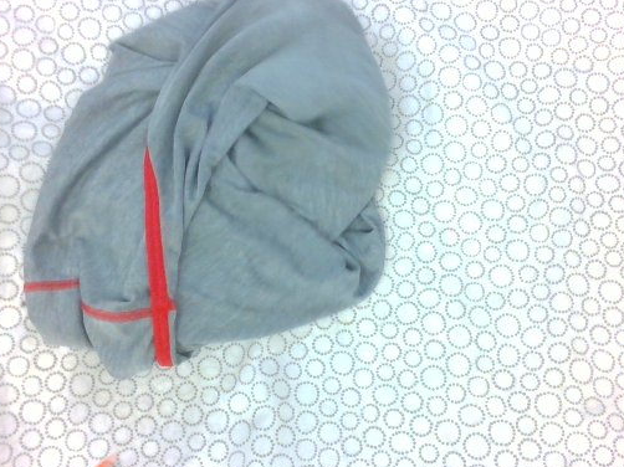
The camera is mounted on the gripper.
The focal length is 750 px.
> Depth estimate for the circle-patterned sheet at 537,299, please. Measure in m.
~0.443 m
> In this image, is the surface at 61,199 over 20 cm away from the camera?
yes
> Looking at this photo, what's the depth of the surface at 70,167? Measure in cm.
~41.6 cm
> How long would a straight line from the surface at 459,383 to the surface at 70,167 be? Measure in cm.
~25.2 cm
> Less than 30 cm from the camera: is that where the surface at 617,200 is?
no
